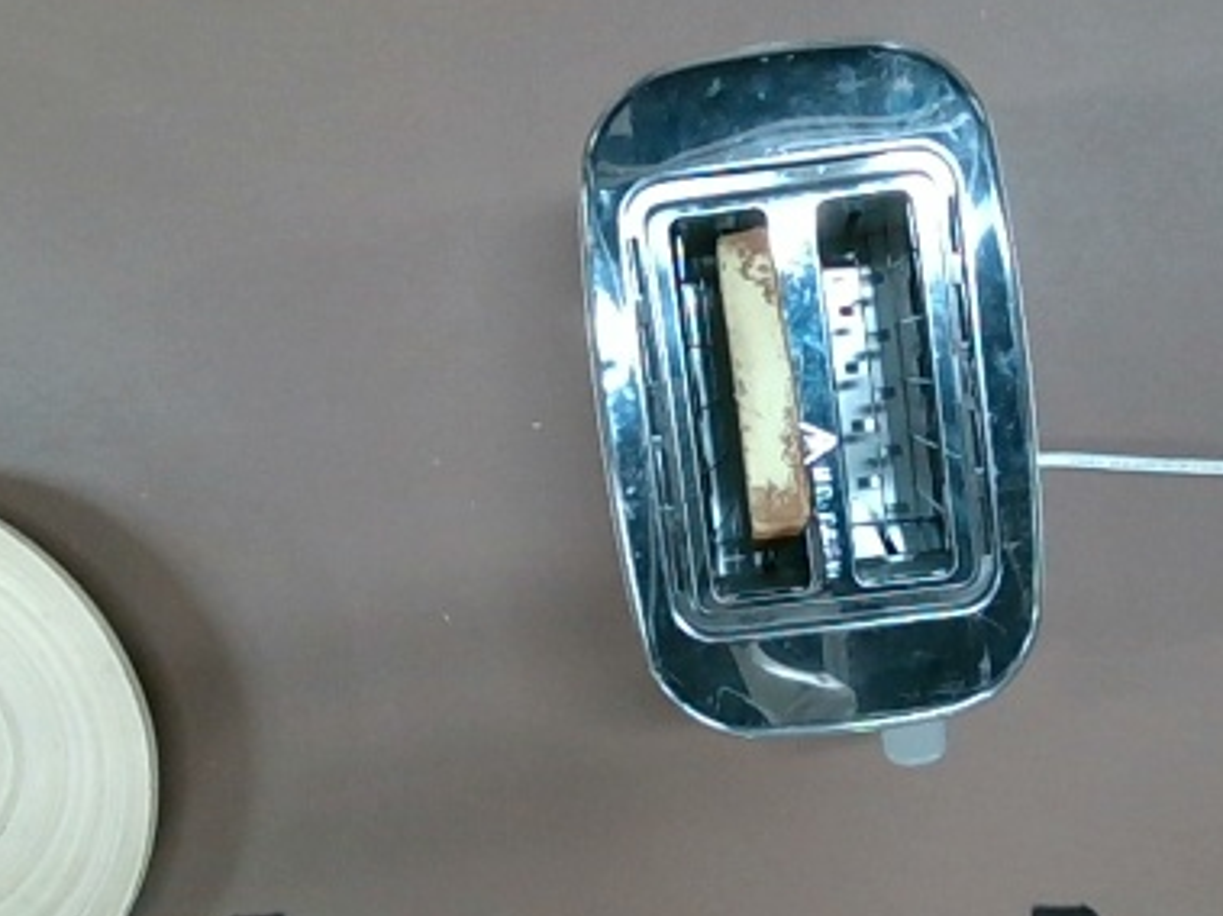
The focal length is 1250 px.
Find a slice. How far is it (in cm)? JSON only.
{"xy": [747, 385], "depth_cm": 45.0}
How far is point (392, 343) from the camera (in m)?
0.637
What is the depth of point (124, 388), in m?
0.647
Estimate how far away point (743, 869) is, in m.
0.653
